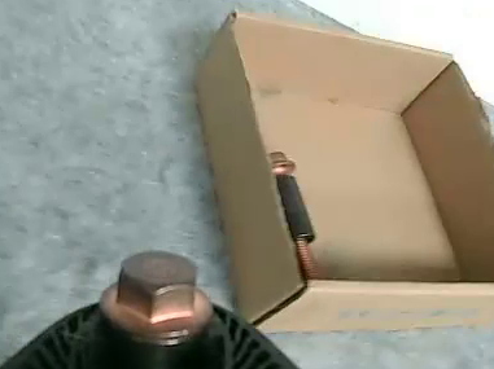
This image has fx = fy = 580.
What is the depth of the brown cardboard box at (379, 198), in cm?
31.0
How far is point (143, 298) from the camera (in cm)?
10.8
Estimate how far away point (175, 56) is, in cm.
33.7
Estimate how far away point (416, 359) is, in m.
0.294
